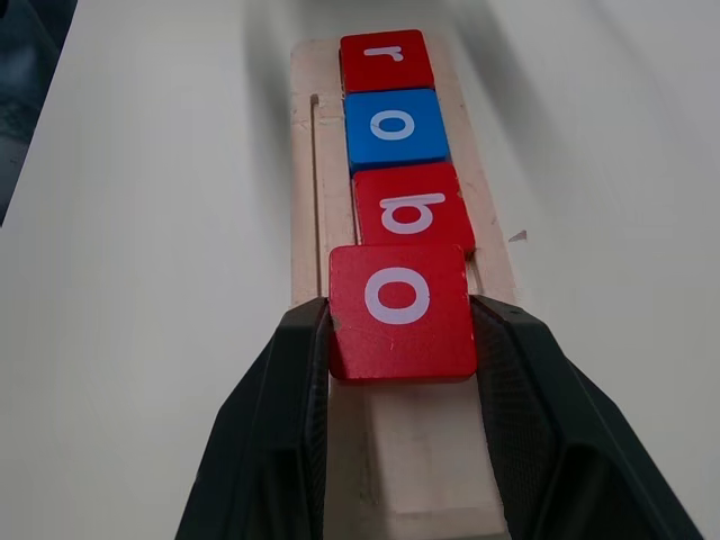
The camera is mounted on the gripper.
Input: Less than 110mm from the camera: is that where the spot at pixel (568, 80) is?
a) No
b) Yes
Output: a) No
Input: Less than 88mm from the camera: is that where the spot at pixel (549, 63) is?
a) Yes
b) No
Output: b) No
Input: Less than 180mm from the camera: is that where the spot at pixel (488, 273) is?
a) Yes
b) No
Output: a) Yes
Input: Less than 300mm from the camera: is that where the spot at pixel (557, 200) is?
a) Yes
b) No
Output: a) Yes
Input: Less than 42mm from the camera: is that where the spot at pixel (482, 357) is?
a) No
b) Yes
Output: a) No
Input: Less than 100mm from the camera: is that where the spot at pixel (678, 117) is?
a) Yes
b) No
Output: b) No
